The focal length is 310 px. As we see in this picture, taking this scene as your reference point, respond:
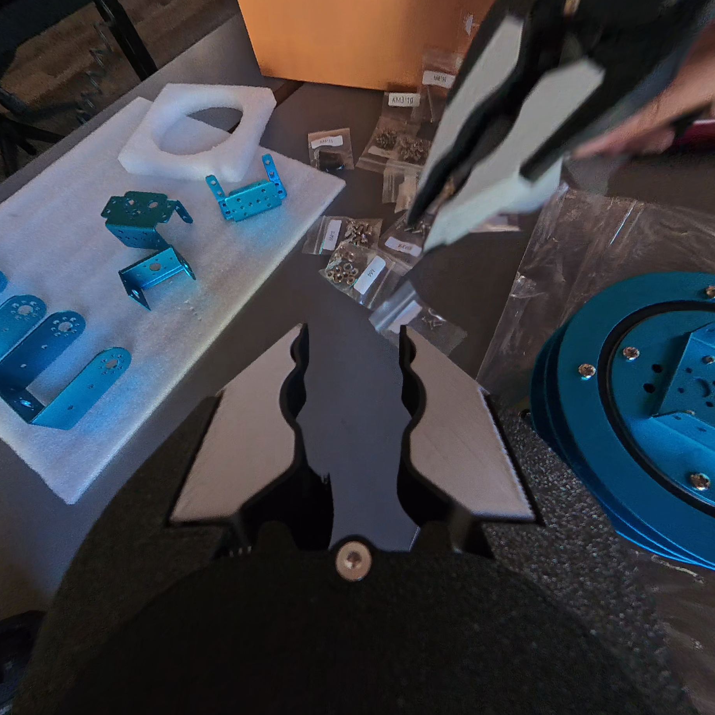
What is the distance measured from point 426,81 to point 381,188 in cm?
11.5

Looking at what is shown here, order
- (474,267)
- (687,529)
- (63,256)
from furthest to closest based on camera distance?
1. (63,256)
2. (474,267)
3. (687,529)

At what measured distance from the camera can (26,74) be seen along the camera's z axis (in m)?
1.819

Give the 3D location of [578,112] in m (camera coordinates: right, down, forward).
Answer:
(0.089, -0.098, 0.126)

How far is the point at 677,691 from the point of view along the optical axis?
42 millimetres

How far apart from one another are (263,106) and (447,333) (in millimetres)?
289

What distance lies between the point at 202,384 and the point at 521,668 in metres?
0.226

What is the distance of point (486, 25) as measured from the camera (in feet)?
0.515

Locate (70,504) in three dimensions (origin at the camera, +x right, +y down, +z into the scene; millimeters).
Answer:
(-183, 94, 199)

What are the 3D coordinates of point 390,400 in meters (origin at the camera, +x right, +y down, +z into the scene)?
(0.021, 0.029, 0.208)

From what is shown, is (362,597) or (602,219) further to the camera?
(602,219)

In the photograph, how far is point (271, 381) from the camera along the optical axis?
0.098 m

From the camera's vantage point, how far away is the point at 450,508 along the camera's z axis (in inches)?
2.58

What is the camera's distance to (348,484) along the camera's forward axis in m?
0.191

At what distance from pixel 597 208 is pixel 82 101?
8.106 ft

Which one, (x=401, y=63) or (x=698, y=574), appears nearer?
(x=698, y=574)

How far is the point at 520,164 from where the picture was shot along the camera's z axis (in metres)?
0.143

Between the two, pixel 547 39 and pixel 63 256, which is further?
pixel 63 256

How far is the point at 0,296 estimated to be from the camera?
0.260m

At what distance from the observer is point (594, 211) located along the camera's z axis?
0.250 m

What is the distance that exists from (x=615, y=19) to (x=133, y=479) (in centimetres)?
21.4

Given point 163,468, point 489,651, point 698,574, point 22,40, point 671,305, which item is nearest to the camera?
point 489,651

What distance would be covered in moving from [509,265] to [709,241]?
0.145 metres
